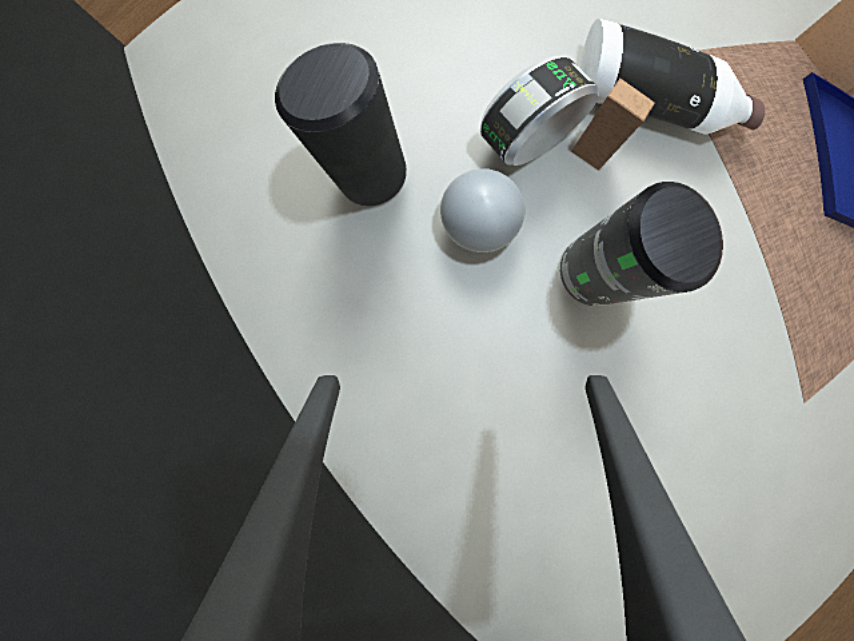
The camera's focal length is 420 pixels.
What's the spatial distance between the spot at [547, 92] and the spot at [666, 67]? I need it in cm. 11.0 cm.
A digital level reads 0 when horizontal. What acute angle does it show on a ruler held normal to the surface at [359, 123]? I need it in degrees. 1°.
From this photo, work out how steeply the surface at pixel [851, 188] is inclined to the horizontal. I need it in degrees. 0°.
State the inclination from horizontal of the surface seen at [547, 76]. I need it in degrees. 1°.
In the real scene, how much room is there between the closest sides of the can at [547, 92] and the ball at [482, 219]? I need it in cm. 0.9 cm.
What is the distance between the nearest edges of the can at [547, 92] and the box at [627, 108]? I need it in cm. 0.5 cm.
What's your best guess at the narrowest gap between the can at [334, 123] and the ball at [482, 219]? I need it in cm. 3.5 cm.
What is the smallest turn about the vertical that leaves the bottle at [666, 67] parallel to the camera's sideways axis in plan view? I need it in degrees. 8°.
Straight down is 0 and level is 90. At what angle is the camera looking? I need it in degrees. 4°.
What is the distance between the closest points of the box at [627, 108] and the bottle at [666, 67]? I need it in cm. 1.9 cm.
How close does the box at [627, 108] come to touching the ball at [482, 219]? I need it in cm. 6.6 cm.
